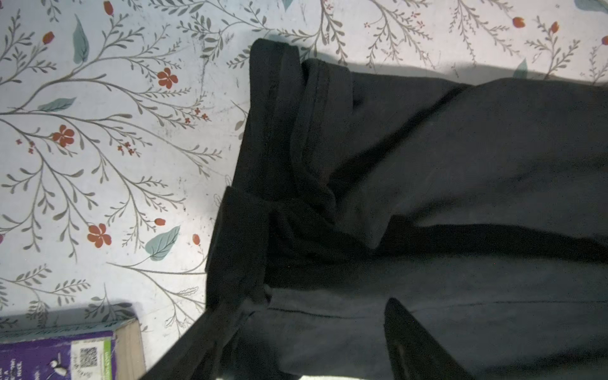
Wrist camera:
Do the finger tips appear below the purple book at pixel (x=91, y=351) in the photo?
No.

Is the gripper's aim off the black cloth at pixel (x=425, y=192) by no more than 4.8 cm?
No.

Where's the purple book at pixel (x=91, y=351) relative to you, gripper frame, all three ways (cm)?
Left by 14.9 cm, then down by 7.5 cm, then forward by 2.7 cm.

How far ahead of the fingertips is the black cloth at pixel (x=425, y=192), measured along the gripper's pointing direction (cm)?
6.9 cm.

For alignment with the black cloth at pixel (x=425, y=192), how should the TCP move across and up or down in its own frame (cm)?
Right by 8.5 cm, then up by 2.1 cm.

